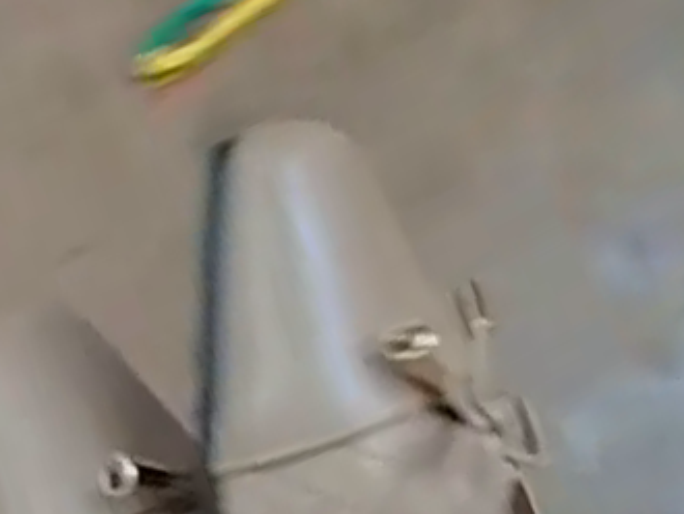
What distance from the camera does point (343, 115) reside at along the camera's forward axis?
19.59 inches

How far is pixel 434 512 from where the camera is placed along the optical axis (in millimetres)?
224

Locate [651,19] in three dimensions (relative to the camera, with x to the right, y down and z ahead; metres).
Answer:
(0.114, -0.087, 0.522)

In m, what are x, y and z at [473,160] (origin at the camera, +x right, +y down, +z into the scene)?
(0.046, -0.034, 0.494)

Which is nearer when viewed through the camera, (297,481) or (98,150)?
(297,481)

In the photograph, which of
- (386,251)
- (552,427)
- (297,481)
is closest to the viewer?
(297,481)

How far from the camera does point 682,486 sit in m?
0.447

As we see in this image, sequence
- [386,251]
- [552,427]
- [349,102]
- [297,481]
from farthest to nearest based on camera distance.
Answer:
[349,102]
[552,427]
[386,251]
[297,481]

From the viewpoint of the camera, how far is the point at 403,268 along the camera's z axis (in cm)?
26.3

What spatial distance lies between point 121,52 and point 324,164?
0.282 metres

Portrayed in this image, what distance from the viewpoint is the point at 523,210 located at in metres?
0.487

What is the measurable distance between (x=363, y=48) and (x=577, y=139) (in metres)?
0.083

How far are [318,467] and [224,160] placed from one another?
5.5cm

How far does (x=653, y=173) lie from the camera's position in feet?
1.637

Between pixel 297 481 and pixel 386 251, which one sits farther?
pixel 386 251

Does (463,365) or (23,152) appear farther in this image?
(23,152)

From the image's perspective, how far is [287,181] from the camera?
0.781 ft

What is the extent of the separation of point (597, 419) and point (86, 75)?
0.725 feet

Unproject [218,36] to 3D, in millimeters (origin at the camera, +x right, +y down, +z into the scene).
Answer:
(-46, -82, 512)

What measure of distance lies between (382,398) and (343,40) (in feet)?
0.979

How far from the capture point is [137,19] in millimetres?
518

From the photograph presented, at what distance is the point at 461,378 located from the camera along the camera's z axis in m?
0.262

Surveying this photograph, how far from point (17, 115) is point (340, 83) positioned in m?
0.119
